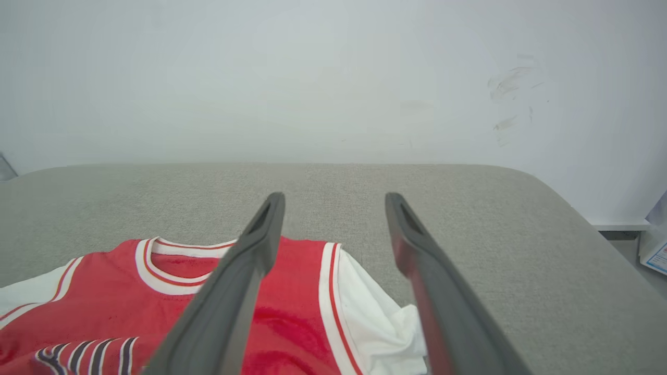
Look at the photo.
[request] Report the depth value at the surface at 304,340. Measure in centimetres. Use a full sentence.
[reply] The distance between the lens and the surface at 304,340 is 19.9 centimetres.
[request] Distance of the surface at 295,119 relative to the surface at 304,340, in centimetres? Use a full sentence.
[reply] Measured in 3D, the distance from the surface at 304,340 to the surface at 295,119 is 49.4 centimetres.
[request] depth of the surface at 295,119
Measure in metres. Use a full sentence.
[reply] The depth of the surface at 295,119 is 0.601 metres.
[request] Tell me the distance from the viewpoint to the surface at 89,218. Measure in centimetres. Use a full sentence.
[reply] The z-distance from the camera to the surface at 89,218 is 35.4 centimetres.
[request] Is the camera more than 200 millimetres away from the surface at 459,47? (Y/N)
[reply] Y
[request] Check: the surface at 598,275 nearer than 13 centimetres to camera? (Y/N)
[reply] N
